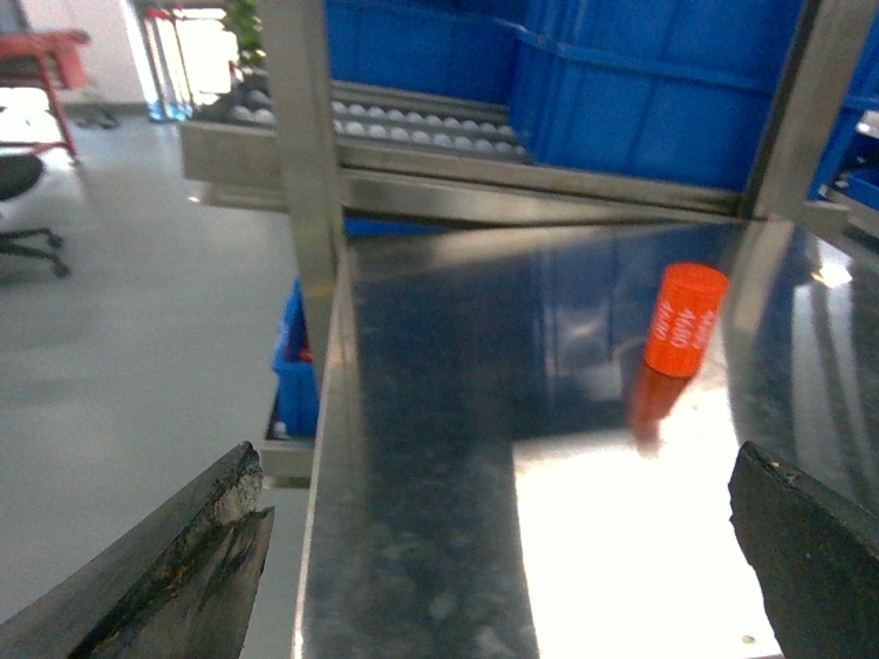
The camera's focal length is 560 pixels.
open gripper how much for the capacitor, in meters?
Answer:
0.045 meters
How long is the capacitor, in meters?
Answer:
0.094 meters
